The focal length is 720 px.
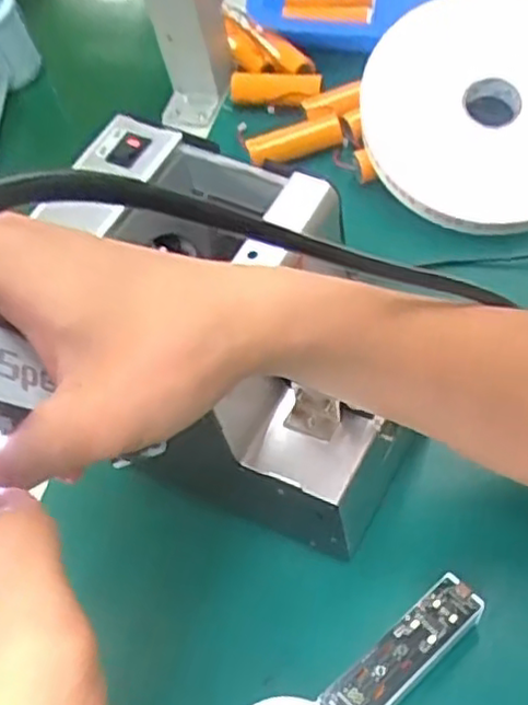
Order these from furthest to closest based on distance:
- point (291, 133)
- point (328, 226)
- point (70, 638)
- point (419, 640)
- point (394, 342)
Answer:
point (291, 133)
point (328, 226)
point (419, 640)
point (394, 342)
point (70, 638)

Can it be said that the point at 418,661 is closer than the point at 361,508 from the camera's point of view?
Yes

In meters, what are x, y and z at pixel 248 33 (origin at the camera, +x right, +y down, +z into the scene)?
(-0.005, -0.245, 0.647)

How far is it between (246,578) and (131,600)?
60mm

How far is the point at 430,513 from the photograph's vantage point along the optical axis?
385 millimetres

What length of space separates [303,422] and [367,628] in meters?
0.12

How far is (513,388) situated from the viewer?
0.30 m

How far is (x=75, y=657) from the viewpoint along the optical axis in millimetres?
168

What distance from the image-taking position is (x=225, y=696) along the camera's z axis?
0.35 m

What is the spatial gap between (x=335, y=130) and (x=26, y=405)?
40.2 centimetres

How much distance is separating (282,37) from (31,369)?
0.48m

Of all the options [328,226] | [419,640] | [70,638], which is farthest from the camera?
[328,226]

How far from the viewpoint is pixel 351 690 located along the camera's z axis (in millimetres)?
299

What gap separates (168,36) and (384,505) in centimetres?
41.0

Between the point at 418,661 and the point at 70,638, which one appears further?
the point at 418,661

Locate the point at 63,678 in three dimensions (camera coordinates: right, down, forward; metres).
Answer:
(-0.047, 0.077, 0.166)

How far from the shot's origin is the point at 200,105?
64.5cm

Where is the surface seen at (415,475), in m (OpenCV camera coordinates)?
(0.084, 0.068, 0.383)

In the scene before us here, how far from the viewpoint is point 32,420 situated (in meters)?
0.24

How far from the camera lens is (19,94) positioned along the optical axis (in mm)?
702

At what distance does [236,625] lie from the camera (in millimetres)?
372

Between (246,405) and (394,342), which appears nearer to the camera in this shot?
(394,342)

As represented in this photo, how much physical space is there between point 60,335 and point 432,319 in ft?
0.46
